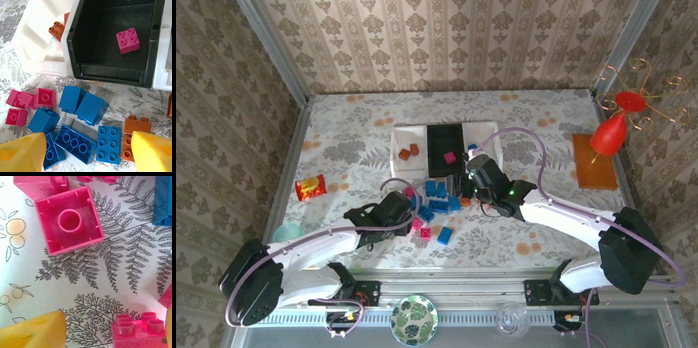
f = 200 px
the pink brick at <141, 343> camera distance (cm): 10
